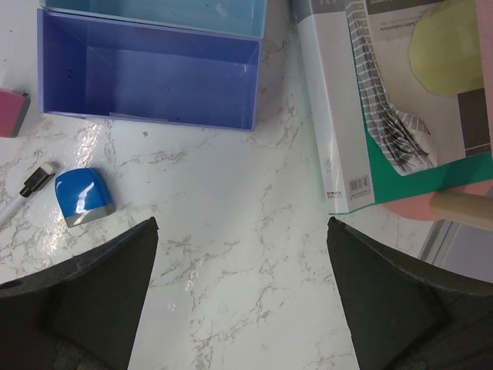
Question: Would the hand remain short of the pink eraser seen at column 14, row 104 following a 30 centimetres forward move along its axis?
A. Yes
B. No
Answer: B. No

Question: left or right for the pink eraser seen at column 14, row 104
A. right
B. left
Answer: B. left

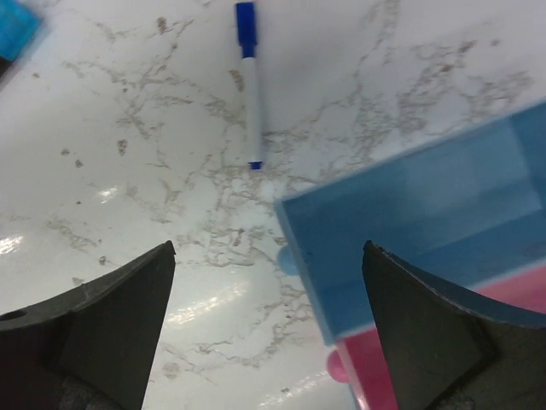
Question: Would the hand remain short of the light blue bin seen at column 455, row 205 following a 9 centimetres forward move along its axis?
A. No
B. Yes
Answer: A. No

Question: left or right for the light blue bin seen at column 455, row 205
A. right
B. left
Answer: A. right

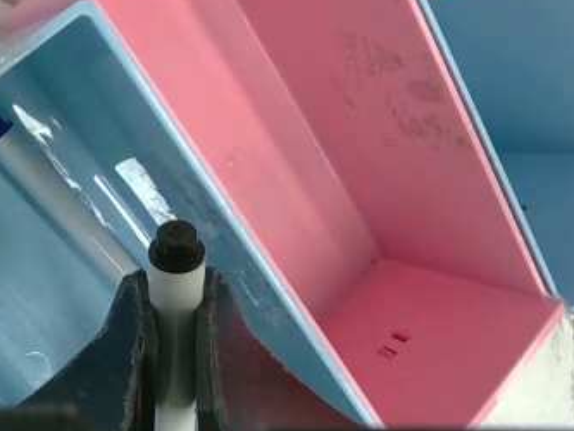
Question: Would the hand remain short of the pink bin seen at column 259, row 2 following a 7 centimetres forward move along its axis?
A. Yes
B. No
Answer: A. Yes

Question: left or right for the blue bin seen at column 528, row 33
A. left
B. right
Answer: B. right

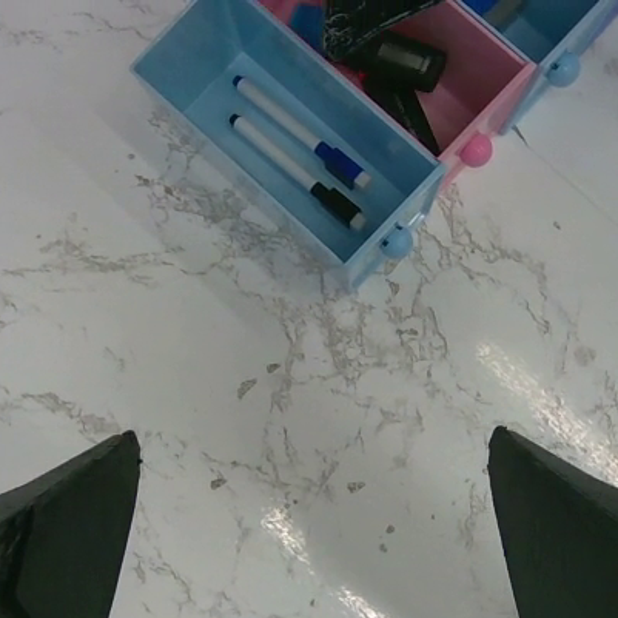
Question: Would the hand remain short of the light blue bin seen at column 222, row 39 following a 14 centimetres forward move along its axis?
A. Yes
B. No
Answer: A. Yes

Question: left or right for the light blue bin seen at column 222, row 39
A. right
B. left
Answer: B. left

